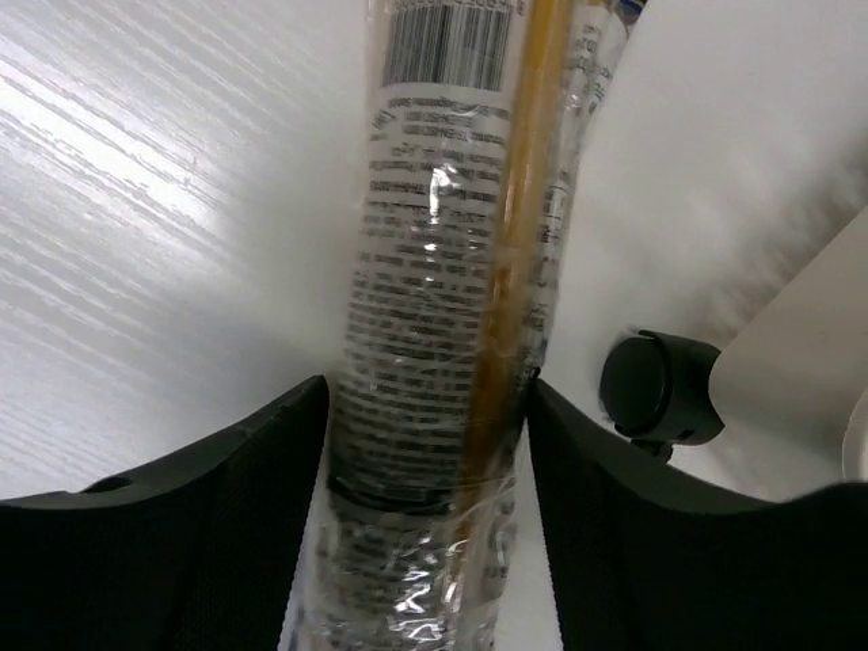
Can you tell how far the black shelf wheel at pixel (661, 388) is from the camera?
15.7 centimetres
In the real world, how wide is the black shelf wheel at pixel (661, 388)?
3.2 centimetres
